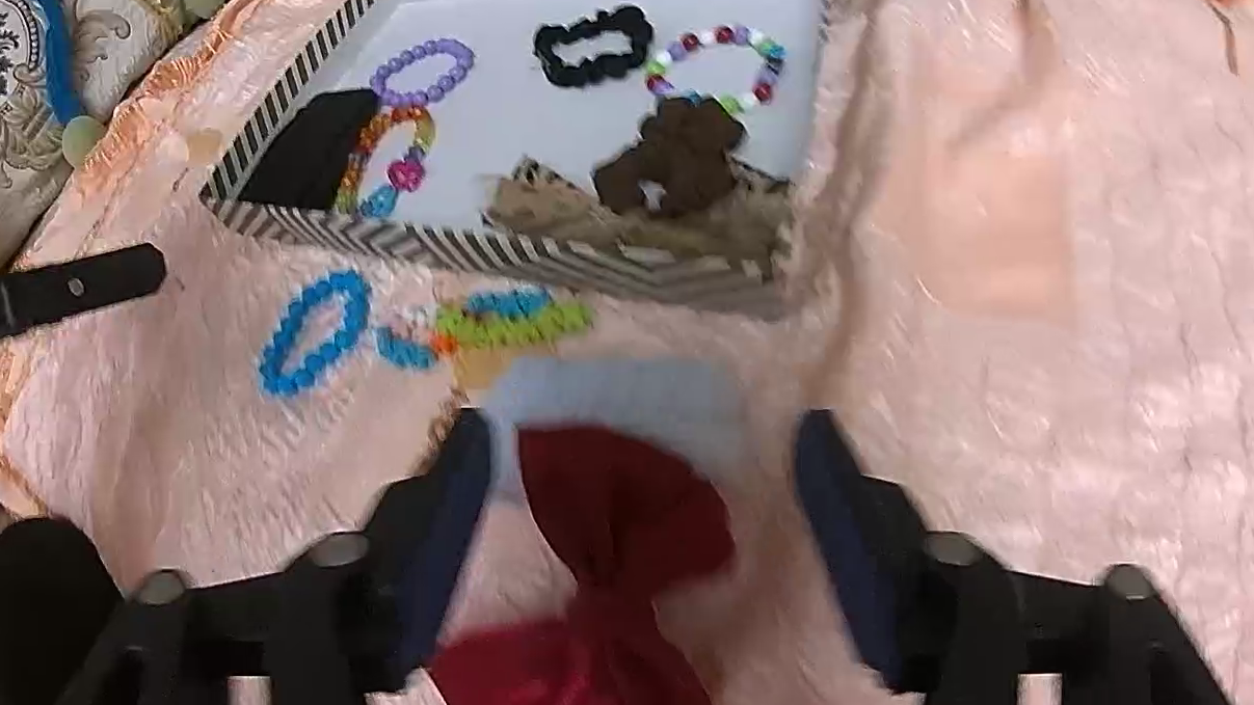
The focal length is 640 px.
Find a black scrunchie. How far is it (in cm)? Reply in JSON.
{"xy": [630, 20], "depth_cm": 33.7}
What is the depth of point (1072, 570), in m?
0.148
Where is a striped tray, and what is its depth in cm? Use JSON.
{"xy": [630, 272], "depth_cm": 22.7}
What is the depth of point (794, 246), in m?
0.244
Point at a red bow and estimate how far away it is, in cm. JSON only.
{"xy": [624, 512], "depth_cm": 15.0}
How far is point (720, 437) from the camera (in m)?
0.174
